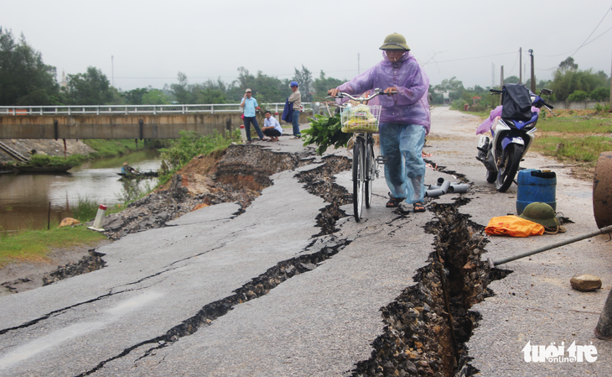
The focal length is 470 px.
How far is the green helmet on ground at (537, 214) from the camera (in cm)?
450.4
